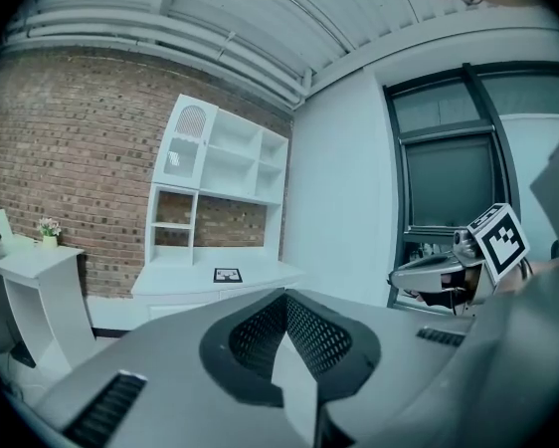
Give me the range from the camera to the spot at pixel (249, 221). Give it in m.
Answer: It's roughly 1.514 metres from the lens.
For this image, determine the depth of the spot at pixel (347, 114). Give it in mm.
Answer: Roughly 1170 millimetres from the viewpoint.
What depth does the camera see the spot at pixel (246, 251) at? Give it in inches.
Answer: 55.5 inches from the camera.
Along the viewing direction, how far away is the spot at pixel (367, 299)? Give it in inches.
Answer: I'd say 39.2 inches.
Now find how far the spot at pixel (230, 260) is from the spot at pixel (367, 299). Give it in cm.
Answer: Somewhere around 112.2 centimetres.
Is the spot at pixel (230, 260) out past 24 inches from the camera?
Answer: yes
